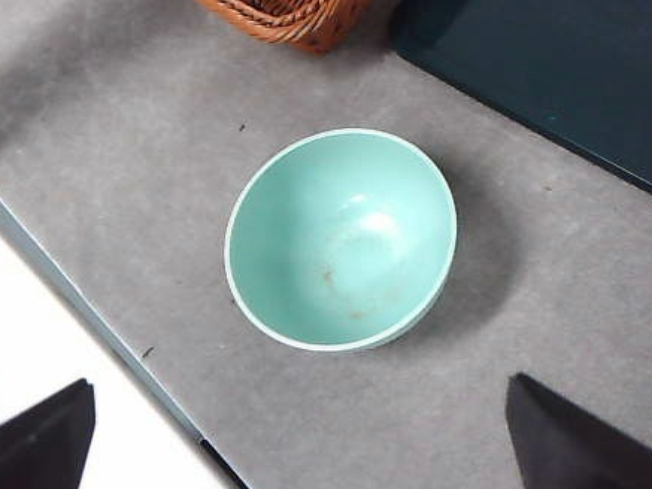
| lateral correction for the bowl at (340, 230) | right |
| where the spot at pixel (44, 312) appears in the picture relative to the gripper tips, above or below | above |
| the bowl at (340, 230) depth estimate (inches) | 15.4 |
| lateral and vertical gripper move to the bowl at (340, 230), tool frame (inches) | 0.9 to the right; 2.6 down |
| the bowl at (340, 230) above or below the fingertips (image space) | above |
